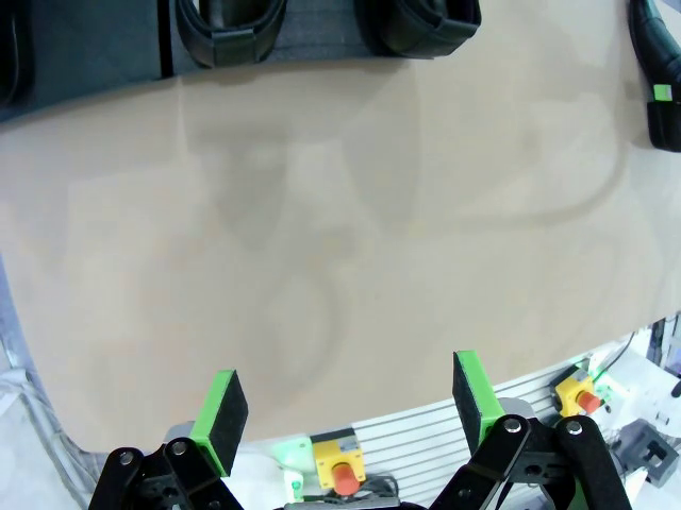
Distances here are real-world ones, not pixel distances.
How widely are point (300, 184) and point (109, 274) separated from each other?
0.695 ft

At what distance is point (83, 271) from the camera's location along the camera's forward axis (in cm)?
32.9

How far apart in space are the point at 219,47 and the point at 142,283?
24.9 centimetres

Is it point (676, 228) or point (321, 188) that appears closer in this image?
point (321, 188)

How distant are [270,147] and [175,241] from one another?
0.127 meters

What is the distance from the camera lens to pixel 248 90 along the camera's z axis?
0.326 m

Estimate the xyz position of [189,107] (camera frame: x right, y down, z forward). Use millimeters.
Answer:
(-141, -142, 318)

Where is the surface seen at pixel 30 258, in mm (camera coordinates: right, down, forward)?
(-327, -3, 310)

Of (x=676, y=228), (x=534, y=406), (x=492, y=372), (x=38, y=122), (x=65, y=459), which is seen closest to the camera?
(x=38, y=122)

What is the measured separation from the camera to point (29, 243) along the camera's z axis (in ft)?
1.006

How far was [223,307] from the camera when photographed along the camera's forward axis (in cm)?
36.9

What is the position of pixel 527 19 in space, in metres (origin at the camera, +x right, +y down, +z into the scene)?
(0.221, -0.291, 0.363)

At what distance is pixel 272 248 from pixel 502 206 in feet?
0.842

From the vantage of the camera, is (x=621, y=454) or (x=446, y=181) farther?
(x=621, y=454)

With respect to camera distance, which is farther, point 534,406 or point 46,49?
point 534,406

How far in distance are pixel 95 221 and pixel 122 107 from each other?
11.2 cm

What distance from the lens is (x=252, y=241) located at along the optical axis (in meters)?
0.361

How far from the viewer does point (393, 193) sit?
14.95 inches

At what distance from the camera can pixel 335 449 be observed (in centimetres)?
55.2

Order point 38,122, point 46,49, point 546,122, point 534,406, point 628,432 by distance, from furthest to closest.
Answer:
point 628,432, point 534,406, point 546,122, point 38,122, point 46,49

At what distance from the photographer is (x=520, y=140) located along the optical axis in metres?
0.397

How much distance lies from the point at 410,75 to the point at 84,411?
1.707 feet

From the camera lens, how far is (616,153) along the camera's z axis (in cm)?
43.5
